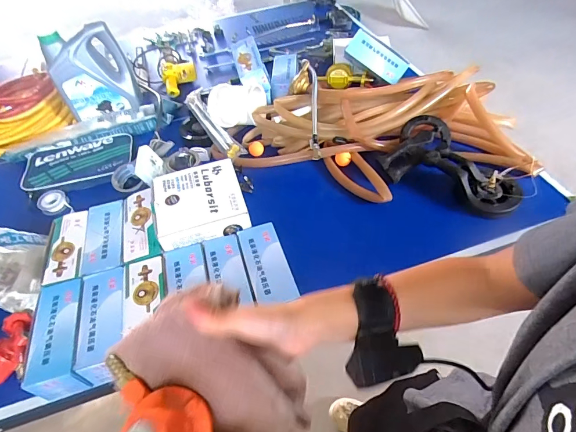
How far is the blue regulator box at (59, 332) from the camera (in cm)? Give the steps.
Edge pixels: (46, 286), (57, 399)
True size ≈ 20.1 cm
Apparent size = √((57 − 46)² + (399 − 286)²) = 114 px
Focal length ≈ 360 px
Distance = focal length × true size ÷ apparent size = 360 × 20.1 ÷ 114 = 63.5 cm
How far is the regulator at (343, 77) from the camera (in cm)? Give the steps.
Edge pixels: (318, 79), (366, 73)
True size ≈ 15.7 cm
Apparent size = √((366 − 318)² + (79 − 73)²) = 48 px
Distance = focal length × true size ÷ apparent size = 360 × 15.7 ÷ 48 = 117.8 cm
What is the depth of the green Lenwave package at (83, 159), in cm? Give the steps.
Edge pixels: (21, 177), (132, 153)
True size ≈ 30.7 cm
Apparent size = √((132 − 21)² + (177 − 153)²) = 114 px
Distance = focal length × true size ÷ apparent size = 360 × 30.7 ÷ 114 = 96.9 cm
